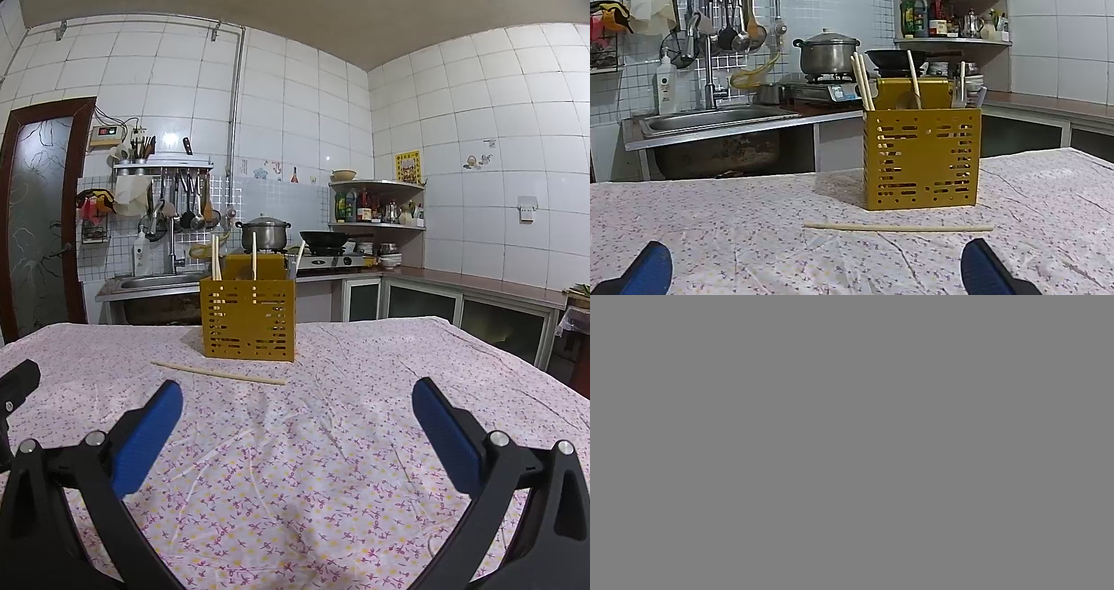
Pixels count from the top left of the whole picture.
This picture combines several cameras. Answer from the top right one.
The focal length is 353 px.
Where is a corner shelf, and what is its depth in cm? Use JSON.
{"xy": [951, 16], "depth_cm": 198.2}
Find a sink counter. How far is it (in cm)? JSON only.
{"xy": [712, 124], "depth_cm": 102.6}
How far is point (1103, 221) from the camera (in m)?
0.325
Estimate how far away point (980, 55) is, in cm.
208.0
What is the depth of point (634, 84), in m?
1.362
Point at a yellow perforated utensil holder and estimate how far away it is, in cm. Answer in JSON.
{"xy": [922, 160], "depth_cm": 42.8}
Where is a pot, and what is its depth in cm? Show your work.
Position in the image: (826, 56)
Edge pixels: (800, 57), (857, 50)
Size in pixels = √((857 - 800)² + (57 - 50)²) = 57 px
True size ≈ 24.0 cm
Depth = focal length · true size / size in pixels = 353 · 24.0 / 57 = 148.6 cm
